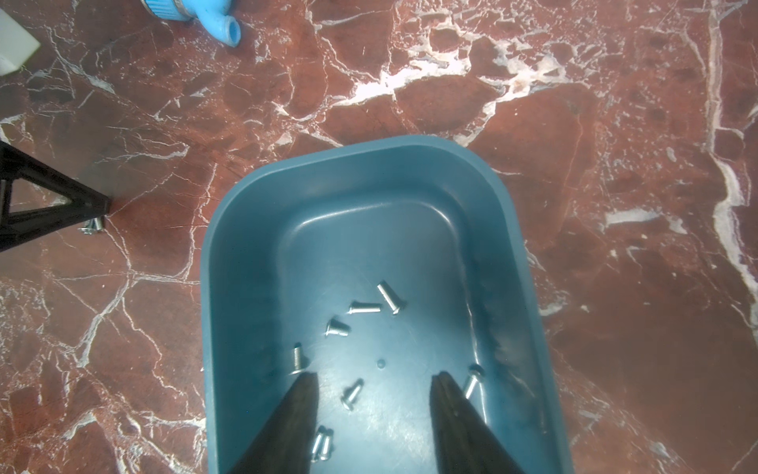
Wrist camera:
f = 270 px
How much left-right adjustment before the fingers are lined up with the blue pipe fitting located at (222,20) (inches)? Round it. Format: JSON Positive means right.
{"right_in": -5}

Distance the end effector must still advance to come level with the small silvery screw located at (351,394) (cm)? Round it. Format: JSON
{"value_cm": 6}

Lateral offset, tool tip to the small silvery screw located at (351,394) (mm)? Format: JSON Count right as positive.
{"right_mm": -16}

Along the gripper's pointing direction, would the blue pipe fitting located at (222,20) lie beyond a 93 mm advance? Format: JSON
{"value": true}

